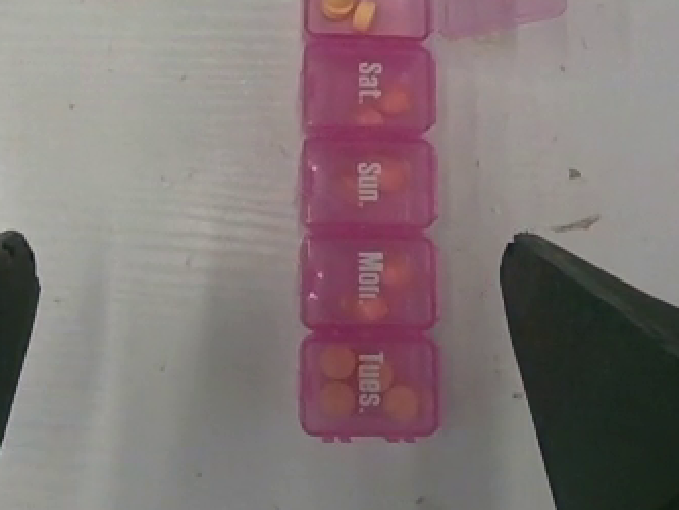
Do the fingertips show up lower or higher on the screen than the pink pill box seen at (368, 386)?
higher
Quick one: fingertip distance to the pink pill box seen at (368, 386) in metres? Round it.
approximately 0.08 m
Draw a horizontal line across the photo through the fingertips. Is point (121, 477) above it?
no
